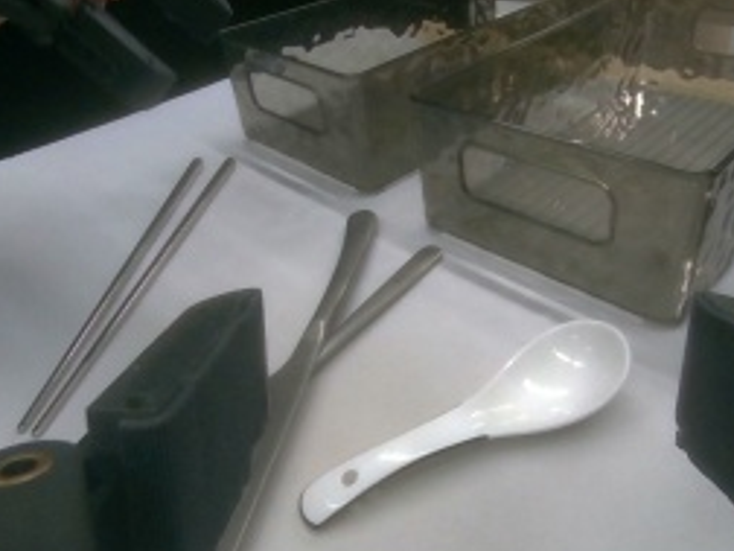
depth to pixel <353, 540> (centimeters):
21.3
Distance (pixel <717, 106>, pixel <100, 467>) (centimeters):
47.8
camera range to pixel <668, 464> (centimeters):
21.6
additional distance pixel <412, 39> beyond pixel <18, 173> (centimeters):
7.8
